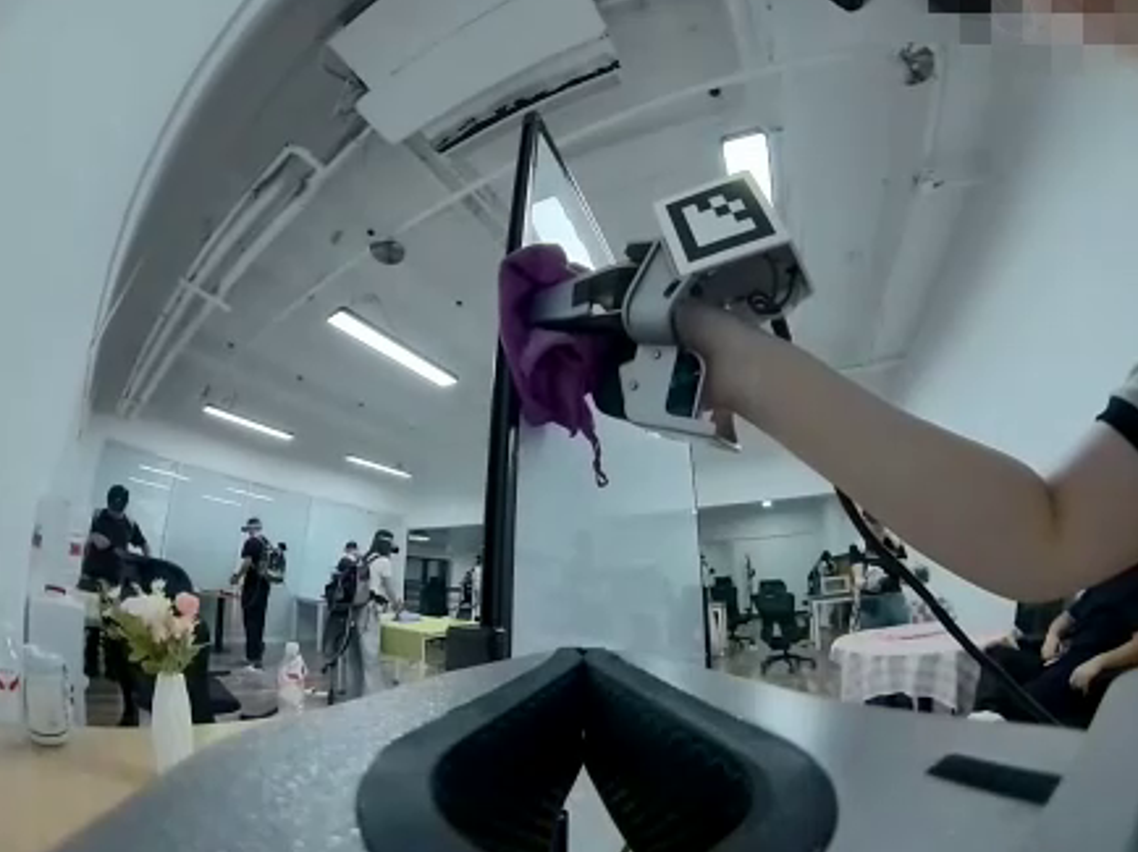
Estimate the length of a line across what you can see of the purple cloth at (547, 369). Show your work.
Real span ~ 6.7 cm
Endpoints: (513, 378), (604, 355)
Span in pixels = sqrt((604 - 513)**2 + (378 - 355)**2) = 94 px
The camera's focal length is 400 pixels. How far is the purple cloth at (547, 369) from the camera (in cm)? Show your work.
Depth = focal length * real span / span in pixels = 400 * 6.7 / 94 = 28.5 cm
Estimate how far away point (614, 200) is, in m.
2.26
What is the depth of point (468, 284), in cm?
316.5
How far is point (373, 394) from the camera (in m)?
4.85
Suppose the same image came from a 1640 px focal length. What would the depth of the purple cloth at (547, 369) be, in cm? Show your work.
Depth = focal length * real span / span in pixels = 1640 * 6.7 / 94 = 116.9 cm
